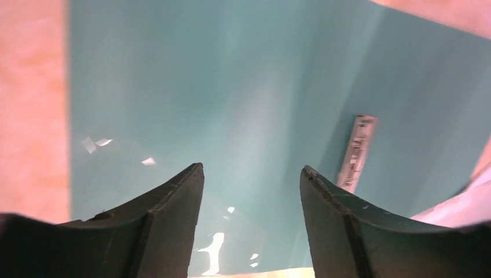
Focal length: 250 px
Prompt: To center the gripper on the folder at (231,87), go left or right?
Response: Left, that's it.

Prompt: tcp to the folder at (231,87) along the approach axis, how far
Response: Roughly 95 mm.

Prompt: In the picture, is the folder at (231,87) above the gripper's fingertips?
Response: Yes.

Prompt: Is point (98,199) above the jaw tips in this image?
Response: No.

